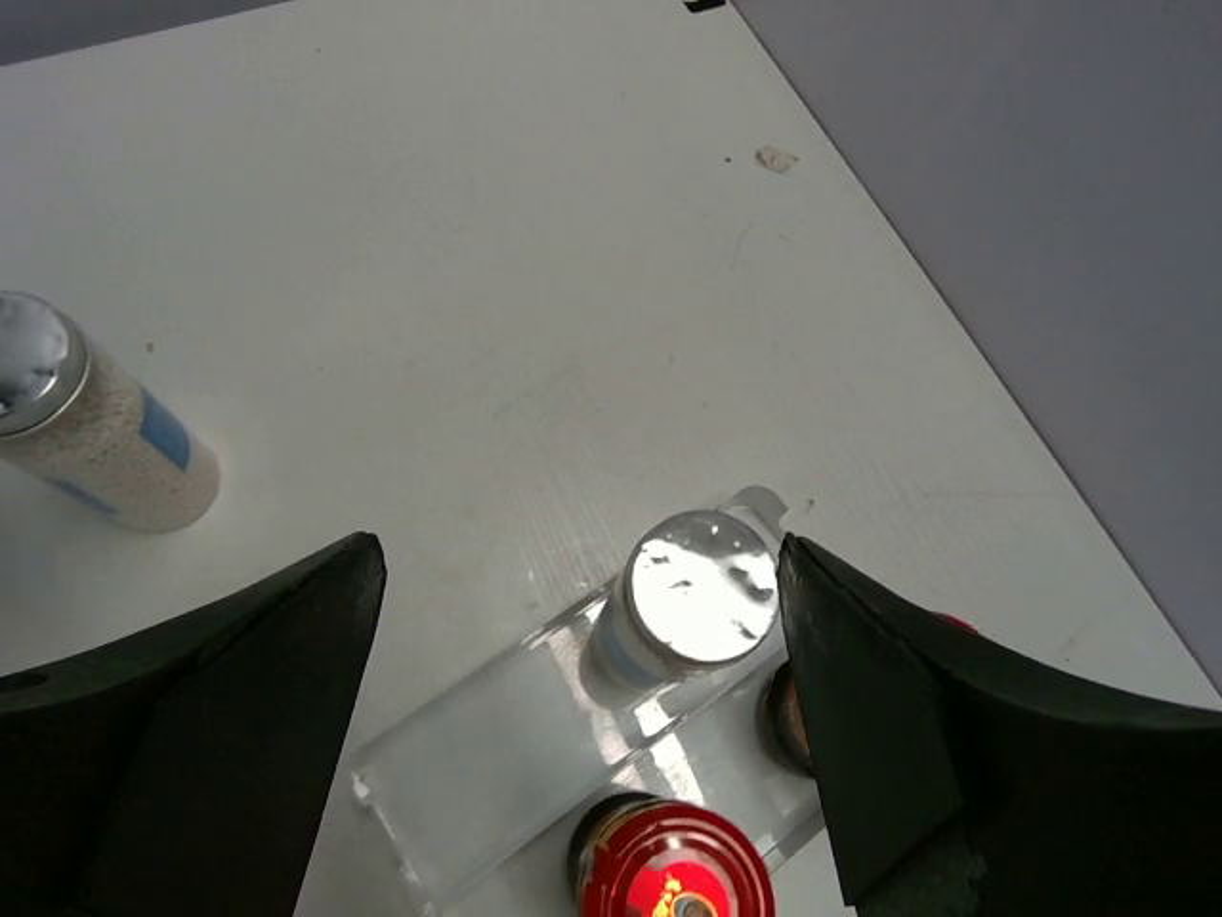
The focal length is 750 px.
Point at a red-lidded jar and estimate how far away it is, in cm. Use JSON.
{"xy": [646, 854], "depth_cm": 25.2}
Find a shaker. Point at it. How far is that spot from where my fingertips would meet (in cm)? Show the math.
Where the fingertips would meet: pixel (579, 553), depth ≈ 14.9 cm
Shaker: pixel (83, 425), depth ≈ 30.2 cm
Ahead = object depth - fingertip depth = 30.2 - 14.9 = 15.3 cm
Right of the fingertips ≈ -21.0 cm
Down from the fingertips ≈ -3.5 cm
Distance = √(ahead² + right² + down²) = √(15.3² + (-21.0)² + (-3.5)²) = 26.2 cm
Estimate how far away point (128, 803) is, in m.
0.072
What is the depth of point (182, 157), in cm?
49.6
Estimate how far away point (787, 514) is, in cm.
45.1
